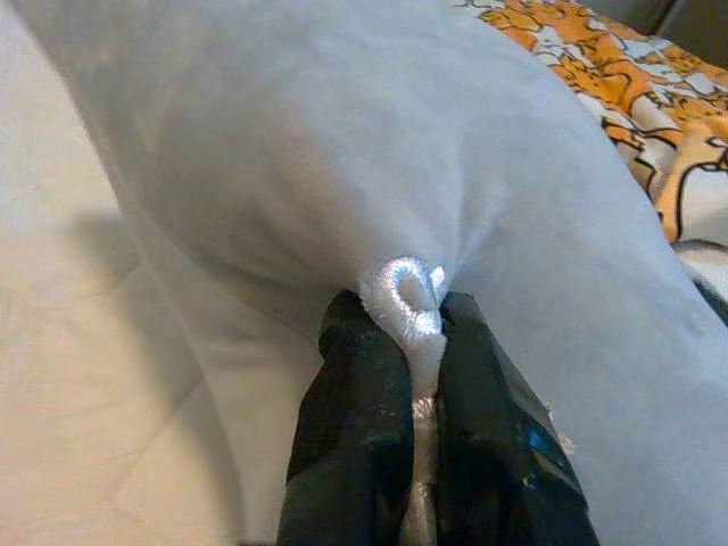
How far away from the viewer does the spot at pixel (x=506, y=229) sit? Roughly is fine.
approx. 11 cm
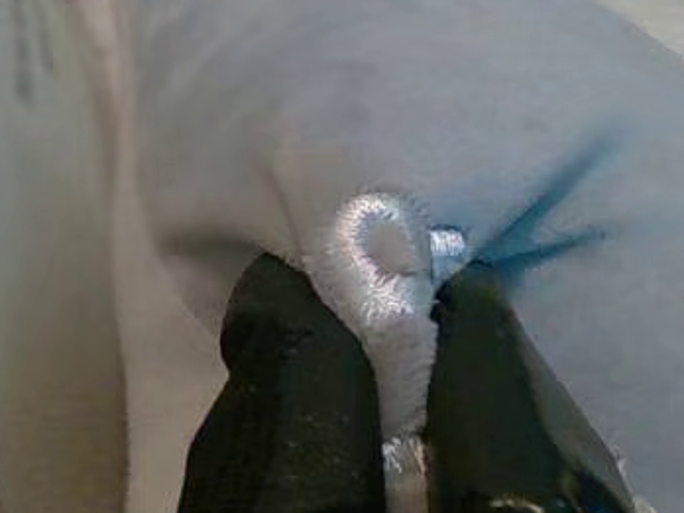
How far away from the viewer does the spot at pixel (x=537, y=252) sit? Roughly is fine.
approx. 11 cm
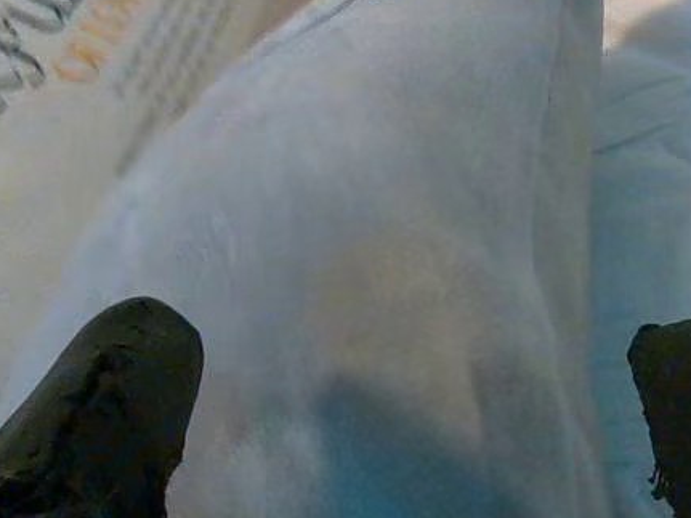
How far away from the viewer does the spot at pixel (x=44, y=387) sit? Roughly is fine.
approx. 8 cm
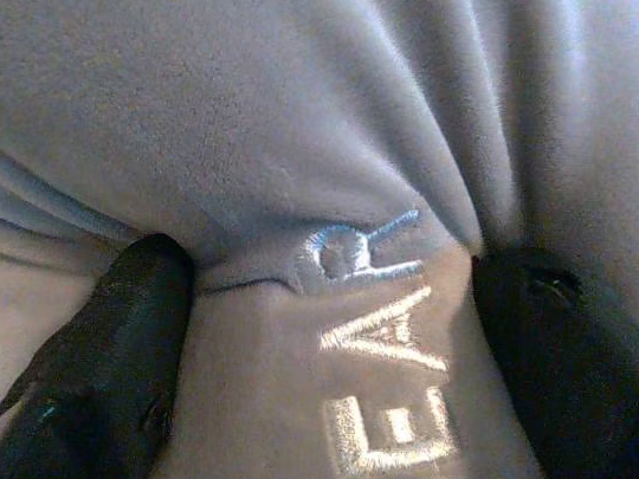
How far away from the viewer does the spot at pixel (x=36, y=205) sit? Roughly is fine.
approx. 8 cm
